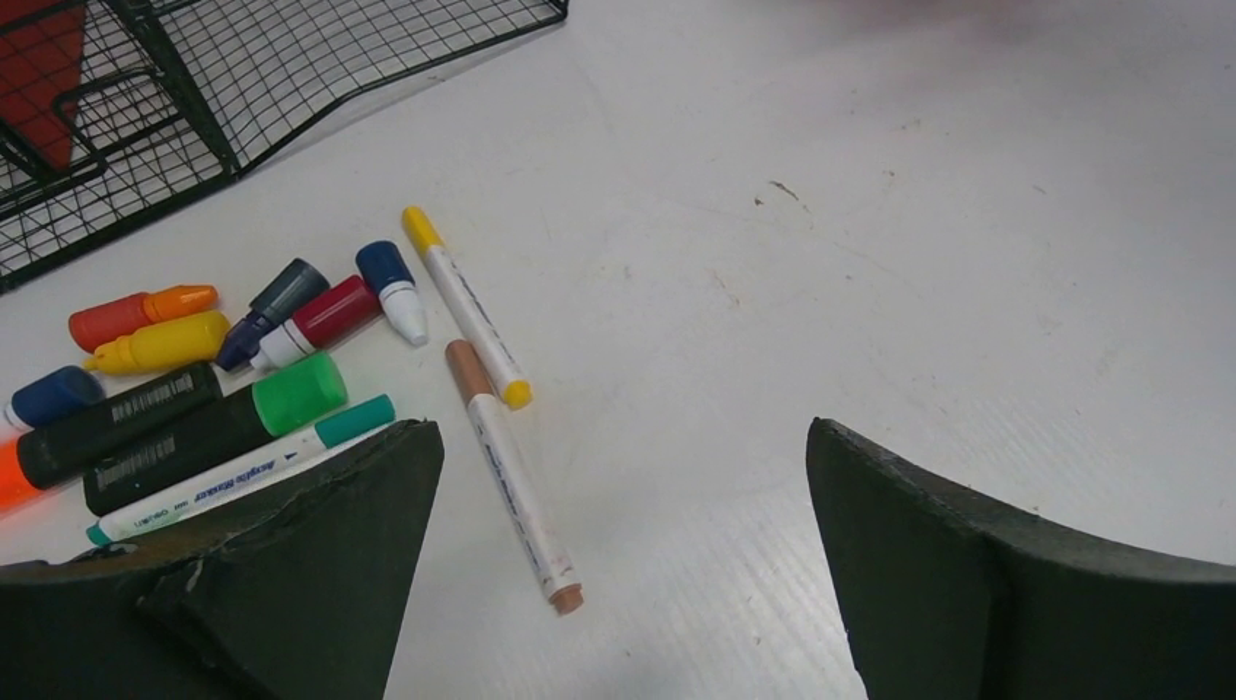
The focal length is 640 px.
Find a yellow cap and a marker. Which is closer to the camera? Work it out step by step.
Yellow cap: at (182, 341), depth: about 27.4 cm
Marker: at (534, 525), depth: about 23.6 cm
Depths: 23.6 < 27.4
Closer: marker
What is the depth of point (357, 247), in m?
0.32
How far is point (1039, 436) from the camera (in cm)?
25.2
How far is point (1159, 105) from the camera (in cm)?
33.7
